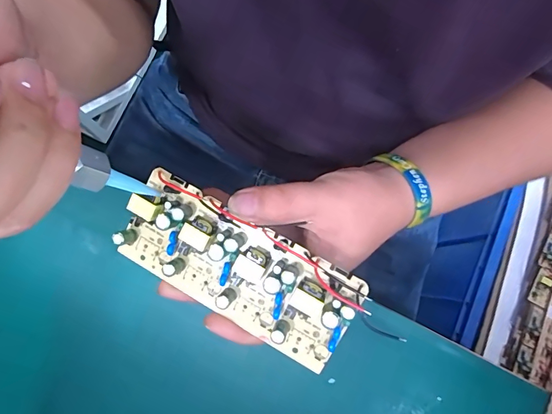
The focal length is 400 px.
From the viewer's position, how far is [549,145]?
0.305 metres

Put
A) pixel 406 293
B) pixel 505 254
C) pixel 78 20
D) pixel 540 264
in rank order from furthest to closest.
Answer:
pixel 505 254 → pixel 540 264 → pixel 406 293 → pixel 78 20

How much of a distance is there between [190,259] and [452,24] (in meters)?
0.197

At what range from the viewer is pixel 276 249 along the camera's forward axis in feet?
0.730

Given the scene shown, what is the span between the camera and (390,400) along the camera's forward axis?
30.9 cm

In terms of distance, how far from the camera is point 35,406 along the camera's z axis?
0.290 meters

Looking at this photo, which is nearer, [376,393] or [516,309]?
[376,393]

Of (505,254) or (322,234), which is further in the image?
(505,254)

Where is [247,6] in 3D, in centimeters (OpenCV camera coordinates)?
(-2.0, -13.5, 27.0)

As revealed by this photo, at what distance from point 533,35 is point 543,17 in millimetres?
12

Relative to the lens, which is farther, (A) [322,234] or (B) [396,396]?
(B) [396,396]

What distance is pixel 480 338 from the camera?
2.442 ft

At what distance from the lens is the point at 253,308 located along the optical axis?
22.9 cm

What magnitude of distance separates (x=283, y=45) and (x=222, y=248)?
0.526 ft

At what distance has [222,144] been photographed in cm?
45.3

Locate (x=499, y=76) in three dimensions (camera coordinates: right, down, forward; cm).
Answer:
(14.0, -8.2, 26.4)

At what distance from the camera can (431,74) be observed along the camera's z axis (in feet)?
0.884

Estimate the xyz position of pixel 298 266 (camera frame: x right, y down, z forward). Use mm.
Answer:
(12, 32, 222)

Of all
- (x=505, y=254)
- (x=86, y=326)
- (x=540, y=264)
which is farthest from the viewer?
(x=505, y=254)

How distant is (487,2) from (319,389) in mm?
271

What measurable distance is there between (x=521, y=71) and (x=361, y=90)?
98 millimetres

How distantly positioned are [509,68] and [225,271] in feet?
0.691

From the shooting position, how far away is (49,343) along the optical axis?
29.6 cm
